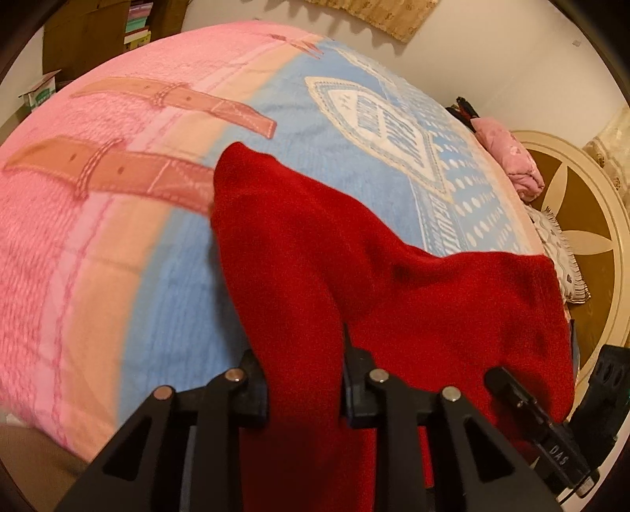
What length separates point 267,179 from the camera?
0.12 meters

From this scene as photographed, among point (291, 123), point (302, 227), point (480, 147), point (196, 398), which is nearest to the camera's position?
point (196, 398)

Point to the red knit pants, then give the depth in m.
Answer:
[354, 268], 0.123 m

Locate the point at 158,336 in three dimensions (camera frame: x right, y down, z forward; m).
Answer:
(-0.089, 0.040, 0.120)

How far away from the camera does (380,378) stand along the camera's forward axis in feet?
0.24

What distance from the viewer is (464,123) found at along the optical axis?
4.486ft

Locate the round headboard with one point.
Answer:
(582, 220)

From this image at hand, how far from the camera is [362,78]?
52.4cm

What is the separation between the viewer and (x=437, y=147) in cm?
49.6

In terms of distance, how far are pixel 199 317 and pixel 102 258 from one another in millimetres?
79

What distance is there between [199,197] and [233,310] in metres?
0.09

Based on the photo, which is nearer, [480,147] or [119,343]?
[119,343]

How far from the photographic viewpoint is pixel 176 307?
13.0 cm

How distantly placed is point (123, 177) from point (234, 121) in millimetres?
133

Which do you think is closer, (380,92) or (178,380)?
(178,380)

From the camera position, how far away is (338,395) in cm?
8.0

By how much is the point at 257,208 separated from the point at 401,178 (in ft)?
0.96

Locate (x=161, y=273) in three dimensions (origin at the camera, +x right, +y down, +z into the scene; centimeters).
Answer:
(-9.2, 0.3, 13.2)

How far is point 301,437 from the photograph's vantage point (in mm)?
73
